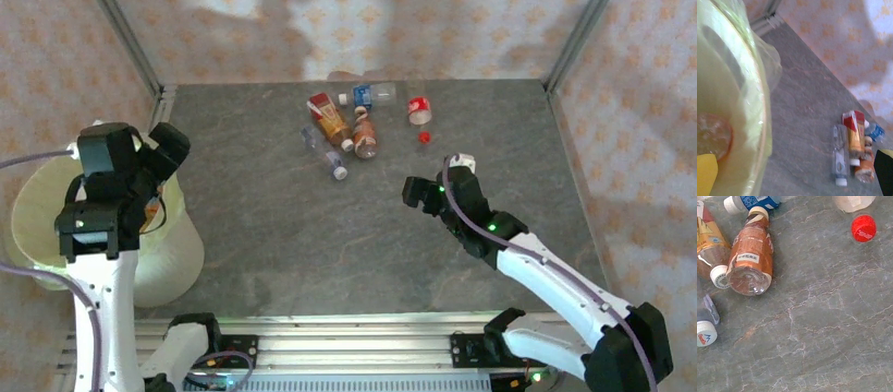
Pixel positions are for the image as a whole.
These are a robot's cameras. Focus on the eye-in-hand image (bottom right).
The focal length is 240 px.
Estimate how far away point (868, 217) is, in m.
0.290
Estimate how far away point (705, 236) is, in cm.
34.3
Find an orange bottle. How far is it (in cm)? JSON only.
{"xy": [749, 257], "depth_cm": 29.6}
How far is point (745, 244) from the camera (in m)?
0.311
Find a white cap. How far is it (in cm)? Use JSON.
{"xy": [702, 334], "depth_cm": 30.2}
